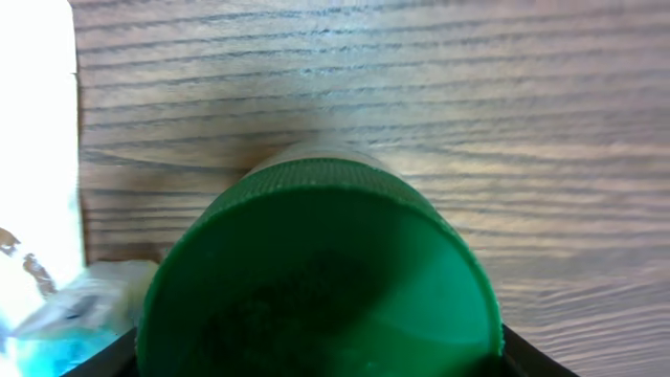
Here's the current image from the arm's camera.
[request] Let me know whether point x=17, y=150 is farther from the camera than 0.09 m. True or false?
[reply] true
[request] Need to know if point x=418, y=170 is further from the camera than point x=151, y=317. True or false?
[reply] true
[request] Work out how far point x=576, y=66 is from the camera's viewpoint.
[reply] 0.151 m
[request] Say which is more distant from the camera: point x=517, y=293 or point x=177, y=137.
[reply] point x=517, y=293
